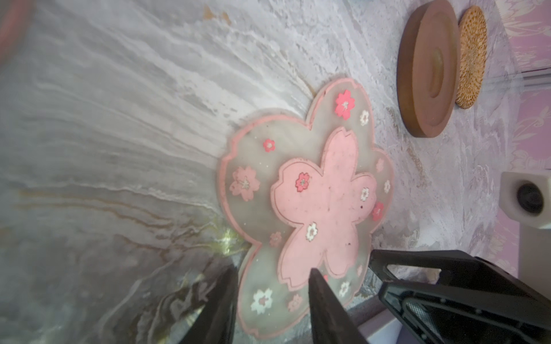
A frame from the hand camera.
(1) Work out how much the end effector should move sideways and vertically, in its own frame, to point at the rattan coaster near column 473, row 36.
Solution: Right by 9.5 inches, up by 4.6 inches
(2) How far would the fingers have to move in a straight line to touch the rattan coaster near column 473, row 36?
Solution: About 13.3 inches
